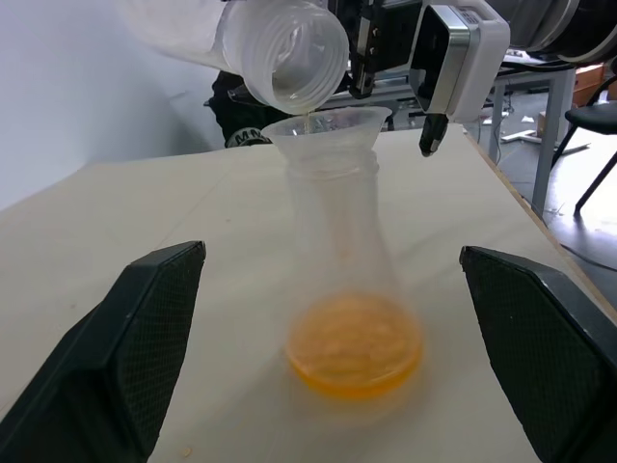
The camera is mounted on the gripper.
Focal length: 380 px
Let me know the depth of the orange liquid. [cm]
23.4 cm
